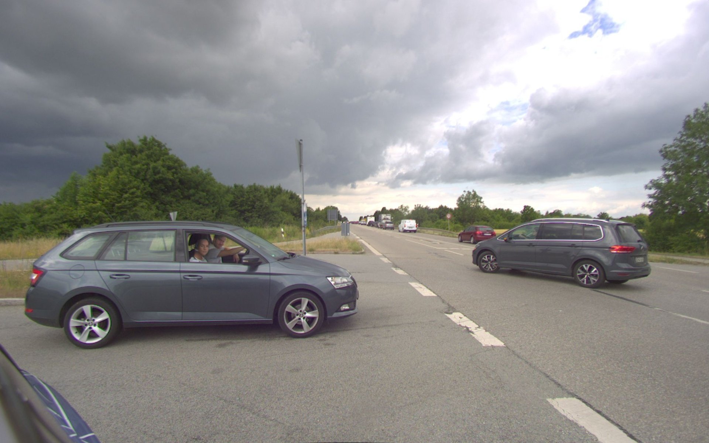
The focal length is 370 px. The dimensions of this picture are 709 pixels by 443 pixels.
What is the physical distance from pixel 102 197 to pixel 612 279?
112 feet

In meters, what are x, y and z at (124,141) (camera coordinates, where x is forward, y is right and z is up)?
(34.94, -21.28, 7.29)

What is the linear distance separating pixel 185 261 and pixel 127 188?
3234 cm

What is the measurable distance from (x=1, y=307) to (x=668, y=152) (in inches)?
1200

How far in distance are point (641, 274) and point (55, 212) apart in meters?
35.3

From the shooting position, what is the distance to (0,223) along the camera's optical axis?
1029 inches

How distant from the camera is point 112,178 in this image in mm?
31059

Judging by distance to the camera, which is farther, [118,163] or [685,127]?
[118,163]

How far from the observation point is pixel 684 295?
7.97 metres

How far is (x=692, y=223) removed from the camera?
71.8 feet

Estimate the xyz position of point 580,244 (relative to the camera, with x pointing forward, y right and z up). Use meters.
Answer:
(9.03, 5.68, -0.57)

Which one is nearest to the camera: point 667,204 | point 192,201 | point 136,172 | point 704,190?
point 704,190

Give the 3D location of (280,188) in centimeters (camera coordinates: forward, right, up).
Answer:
(5948, -1113, 493)

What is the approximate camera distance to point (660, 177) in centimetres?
2211

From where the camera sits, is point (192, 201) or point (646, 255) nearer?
point (646, 255)

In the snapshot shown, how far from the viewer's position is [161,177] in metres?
33.6

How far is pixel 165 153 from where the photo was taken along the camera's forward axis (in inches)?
1425

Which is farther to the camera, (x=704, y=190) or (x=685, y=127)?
(x=685, y=127)

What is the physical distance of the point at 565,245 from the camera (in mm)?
9294

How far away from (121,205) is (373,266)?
2686cm

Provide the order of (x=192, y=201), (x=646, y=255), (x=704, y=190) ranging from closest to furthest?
(x=646, y=255), (x=704, y=190), (x=192, y=201)

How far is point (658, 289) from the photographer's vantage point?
8856 millimetres

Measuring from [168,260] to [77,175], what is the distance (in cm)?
3328
